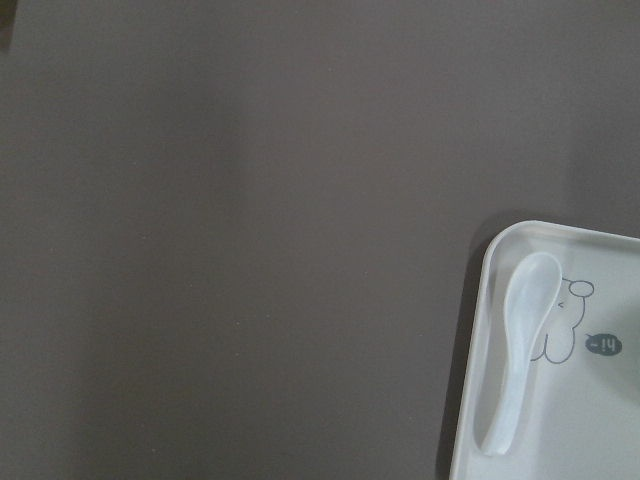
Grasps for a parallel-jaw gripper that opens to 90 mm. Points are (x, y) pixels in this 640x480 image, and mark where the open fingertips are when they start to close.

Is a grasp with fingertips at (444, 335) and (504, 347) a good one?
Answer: No

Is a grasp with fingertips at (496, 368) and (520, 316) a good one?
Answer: No

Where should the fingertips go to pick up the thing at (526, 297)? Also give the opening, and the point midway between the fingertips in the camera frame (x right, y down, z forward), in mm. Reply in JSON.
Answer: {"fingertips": [[479, 347], [538, 357]], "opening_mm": 44, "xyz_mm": [134, 78, 330]}

